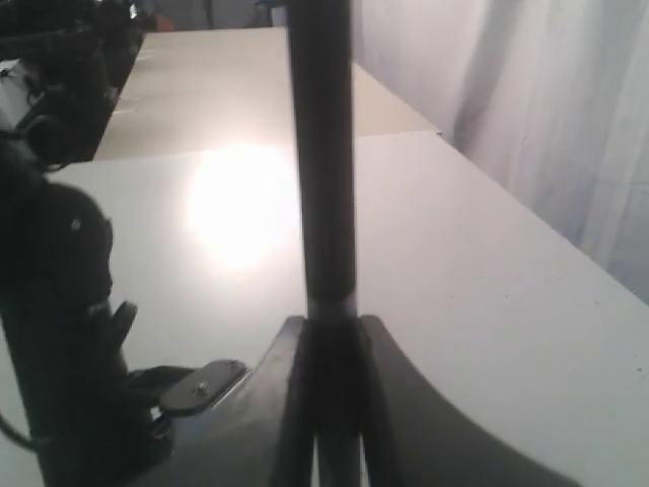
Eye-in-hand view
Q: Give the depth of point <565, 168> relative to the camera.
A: 32.1 in, roughly.
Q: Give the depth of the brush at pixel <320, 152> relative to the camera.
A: 3.4 in, roughly.
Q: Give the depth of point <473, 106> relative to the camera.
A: 44.4 in, roughly.
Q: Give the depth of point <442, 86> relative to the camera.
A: 50.6 in, roughly.
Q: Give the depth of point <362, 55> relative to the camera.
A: 81.3 in, roughly.
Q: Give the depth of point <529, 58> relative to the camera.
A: 35.3 in, roughly.
